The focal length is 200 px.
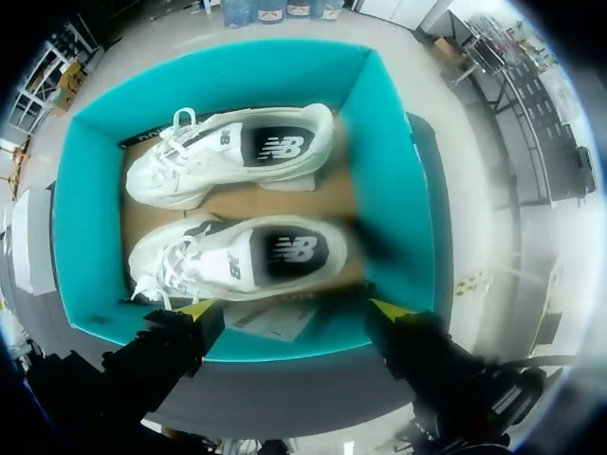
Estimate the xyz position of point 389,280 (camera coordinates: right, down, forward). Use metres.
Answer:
(0.104, 0.057, 0.206)

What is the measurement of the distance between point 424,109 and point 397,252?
0.555m

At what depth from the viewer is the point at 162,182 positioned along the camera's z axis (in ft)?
0.625

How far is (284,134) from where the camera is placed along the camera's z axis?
228 mm

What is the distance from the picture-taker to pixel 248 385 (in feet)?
0.883

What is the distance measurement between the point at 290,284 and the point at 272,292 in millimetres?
19

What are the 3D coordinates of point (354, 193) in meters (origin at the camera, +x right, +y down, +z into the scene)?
(0.083, -0.053, 0.281)

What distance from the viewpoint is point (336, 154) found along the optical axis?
27.7 centimetres

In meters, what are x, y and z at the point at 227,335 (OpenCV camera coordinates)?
(-0.063, 0.095, 0.155)

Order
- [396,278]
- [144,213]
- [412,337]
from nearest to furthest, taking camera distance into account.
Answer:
[412,337] < [396,278] < [144,213]

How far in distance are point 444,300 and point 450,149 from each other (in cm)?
45.9

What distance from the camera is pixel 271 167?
0.192 metres

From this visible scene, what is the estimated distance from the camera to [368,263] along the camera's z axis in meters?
0.260

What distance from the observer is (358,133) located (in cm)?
22.4

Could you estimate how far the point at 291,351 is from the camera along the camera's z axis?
129 mm

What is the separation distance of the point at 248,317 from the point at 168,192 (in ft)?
0.564

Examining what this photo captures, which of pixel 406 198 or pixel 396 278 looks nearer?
pixel 406 198

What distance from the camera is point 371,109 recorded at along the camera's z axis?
7.05 inches

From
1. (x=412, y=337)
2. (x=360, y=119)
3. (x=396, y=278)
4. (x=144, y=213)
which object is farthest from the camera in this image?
(x=144, y=213)

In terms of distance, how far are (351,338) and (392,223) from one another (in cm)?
12.0

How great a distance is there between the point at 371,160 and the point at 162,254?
258 millimetres

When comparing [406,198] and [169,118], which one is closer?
[406,198]

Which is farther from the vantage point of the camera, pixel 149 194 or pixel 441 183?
pixel 441 183
